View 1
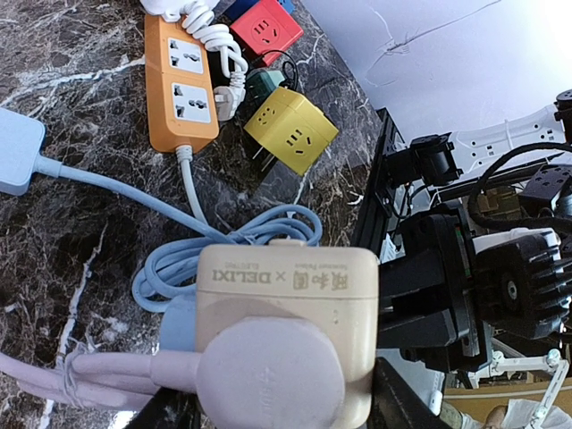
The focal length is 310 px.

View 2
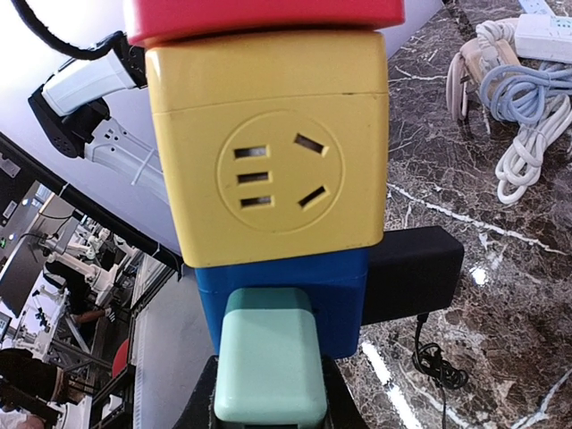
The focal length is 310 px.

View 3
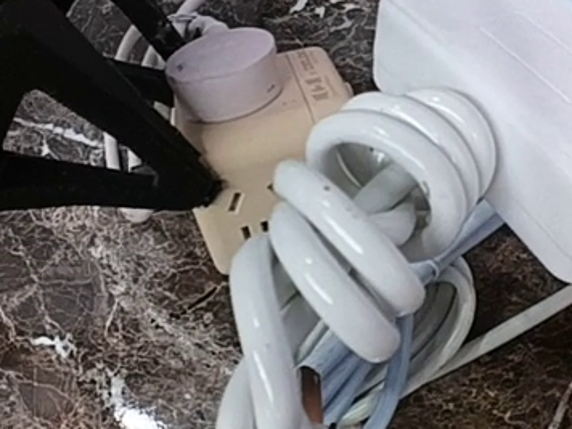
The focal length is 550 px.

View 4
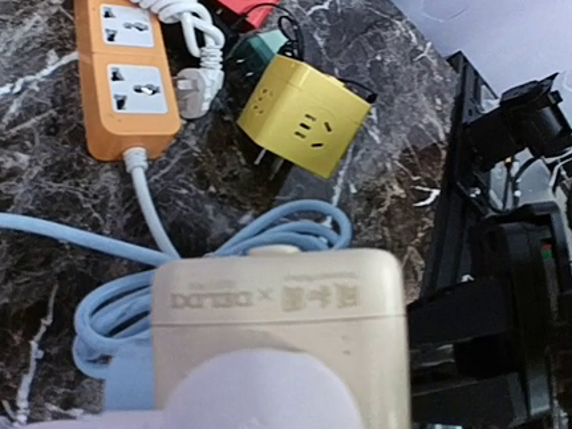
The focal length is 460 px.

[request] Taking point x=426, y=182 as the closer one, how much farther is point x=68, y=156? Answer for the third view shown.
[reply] ~21.1 centimetres
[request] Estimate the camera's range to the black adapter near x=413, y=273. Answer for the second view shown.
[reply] ~10.9 centimetres
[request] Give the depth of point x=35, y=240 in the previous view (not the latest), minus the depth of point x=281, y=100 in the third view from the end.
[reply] 22.5 centimetres
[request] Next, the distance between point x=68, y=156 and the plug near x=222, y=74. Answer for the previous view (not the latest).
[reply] ~18.0 centimetres
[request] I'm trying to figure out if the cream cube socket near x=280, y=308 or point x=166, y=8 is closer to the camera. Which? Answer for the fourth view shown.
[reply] The cream cube socket near x=280, y=308
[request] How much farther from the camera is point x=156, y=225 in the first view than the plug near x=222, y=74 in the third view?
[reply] 6.2 centimetres
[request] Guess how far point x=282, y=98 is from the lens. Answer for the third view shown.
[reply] ~16.6 centimetres
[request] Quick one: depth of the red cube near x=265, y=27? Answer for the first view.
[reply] ~27.6 centimetres
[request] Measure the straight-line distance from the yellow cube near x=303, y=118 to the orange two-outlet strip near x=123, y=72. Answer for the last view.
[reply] ~11.3 centimetres
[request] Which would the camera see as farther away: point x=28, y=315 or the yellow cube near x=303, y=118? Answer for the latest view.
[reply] The yellow cube near x=303, y=118
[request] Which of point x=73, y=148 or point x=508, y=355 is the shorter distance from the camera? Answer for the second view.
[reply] Point x=508, y=355
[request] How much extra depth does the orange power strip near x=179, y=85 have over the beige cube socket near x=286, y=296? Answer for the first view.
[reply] ~14.0 centimetres
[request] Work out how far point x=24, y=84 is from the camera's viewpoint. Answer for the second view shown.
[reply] ~47.3 centimetres
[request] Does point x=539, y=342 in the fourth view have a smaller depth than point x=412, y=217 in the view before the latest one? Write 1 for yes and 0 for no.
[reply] 0
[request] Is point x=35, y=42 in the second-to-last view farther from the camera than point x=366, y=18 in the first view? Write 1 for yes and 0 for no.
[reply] 0
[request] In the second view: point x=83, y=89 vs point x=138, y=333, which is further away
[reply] Point x=138, y=333
